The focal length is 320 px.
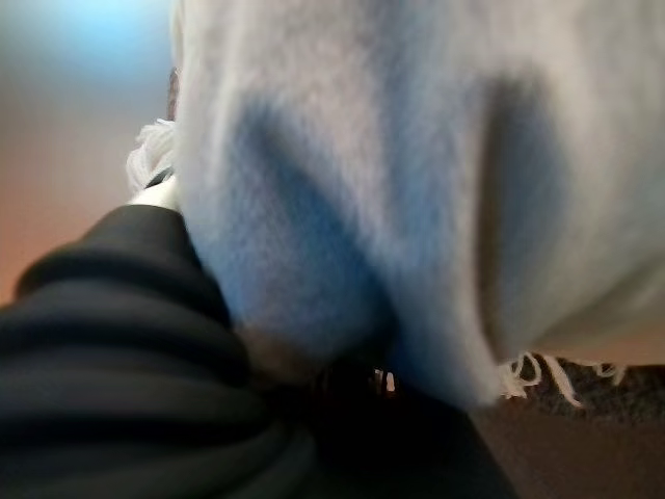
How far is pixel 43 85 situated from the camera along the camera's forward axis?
0.481 m

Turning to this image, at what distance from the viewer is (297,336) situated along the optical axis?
6.4cm

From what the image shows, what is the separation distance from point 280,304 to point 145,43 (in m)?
0.577

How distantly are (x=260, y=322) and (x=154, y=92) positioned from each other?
55.4 centimetres

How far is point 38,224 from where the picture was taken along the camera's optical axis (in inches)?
20.22

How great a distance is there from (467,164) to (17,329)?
0.069 metres

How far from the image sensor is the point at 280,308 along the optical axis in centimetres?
6.3

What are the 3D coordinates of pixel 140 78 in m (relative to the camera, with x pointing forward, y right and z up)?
(0.505, -0.255, 0.232)

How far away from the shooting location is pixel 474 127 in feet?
0.162

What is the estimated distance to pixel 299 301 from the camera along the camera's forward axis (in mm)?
62

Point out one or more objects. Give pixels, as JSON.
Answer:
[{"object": "cushion", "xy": [416, 157]}]

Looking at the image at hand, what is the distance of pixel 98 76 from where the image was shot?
0.493m

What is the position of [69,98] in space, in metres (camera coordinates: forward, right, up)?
(0.492, -0.353, 0.196)

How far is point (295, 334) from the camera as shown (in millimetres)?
64
